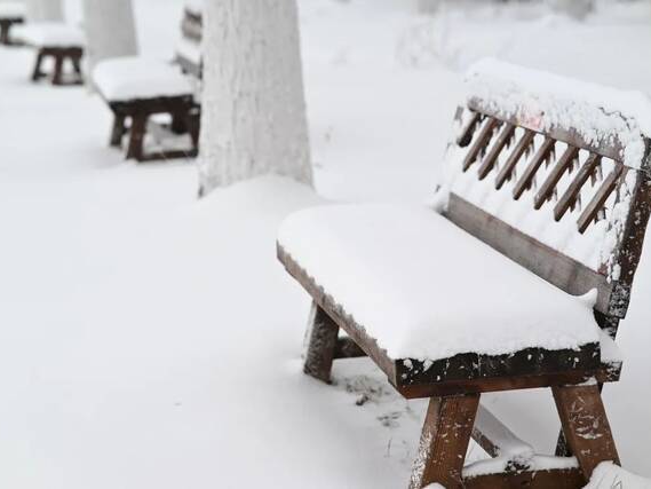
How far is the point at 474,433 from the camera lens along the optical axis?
8.68ft

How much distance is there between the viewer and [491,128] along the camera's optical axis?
10.4ft

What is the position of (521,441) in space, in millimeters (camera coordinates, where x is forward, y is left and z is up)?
(2531, -561, -564)

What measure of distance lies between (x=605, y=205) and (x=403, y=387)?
90cm

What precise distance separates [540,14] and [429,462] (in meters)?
15.1

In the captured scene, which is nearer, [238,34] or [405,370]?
[405,370]

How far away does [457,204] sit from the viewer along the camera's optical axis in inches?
130

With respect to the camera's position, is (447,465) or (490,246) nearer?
(447,465)

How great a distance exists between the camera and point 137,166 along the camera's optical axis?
6818mm

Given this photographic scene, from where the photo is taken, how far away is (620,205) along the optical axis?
2355mm

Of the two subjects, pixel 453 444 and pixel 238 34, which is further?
pixel 238 34

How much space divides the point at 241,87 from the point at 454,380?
316 centimetres

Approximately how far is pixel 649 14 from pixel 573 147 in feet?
40.1

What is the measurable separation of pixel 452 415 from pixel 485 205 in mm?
977

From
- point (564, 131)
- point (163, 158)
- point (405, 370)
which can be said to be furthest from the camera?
point (163, 158)

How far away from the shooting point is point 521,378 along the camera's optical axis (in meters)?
2.32

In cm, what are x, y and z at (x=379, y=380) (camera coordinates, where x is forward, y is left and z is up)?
(332, -20, -51)

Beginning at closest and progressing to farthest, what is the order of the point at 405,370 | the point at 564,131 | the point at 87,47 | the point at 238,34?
the point at 405,370 < the point at 564,131 < the point at 238,34 < the point at 87,47

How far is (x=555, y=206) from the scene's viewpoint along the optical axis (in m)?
2.69

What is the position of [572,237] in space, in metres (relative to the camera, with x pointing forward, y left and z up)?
(2.59, -0.72, 0.02)

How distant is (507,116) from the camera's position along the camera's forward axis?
119 inches

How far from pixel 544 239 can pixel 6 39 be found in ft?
48.3

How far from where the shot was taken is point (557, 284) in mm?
2634
